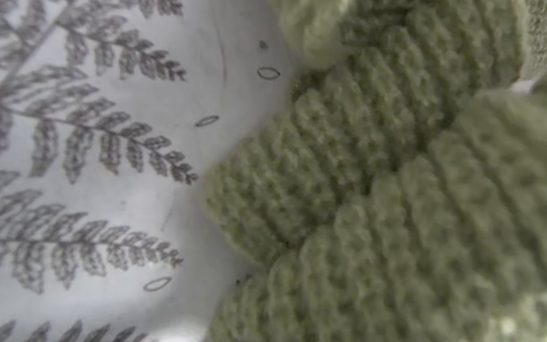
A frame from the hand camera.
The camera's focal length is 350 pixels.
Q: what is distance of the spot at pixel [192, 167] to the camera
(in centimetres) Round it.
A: 8 centimetres from the camera.
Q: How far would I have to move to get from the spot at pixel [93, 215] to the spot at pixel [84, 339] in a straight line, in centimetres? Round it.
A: I get 2 centimetres.
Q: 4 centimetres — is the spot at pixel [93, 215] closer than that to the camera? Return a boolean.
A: false
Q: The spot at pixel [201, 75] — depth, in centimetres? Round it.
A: 8 centimetres from the camera.
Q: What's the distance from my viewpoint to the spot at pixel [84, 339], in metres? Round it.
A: Roughly 0.08 metres.
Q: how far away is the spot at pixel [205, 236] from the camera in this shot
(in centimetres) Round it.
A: I'd say 9 centimetres.
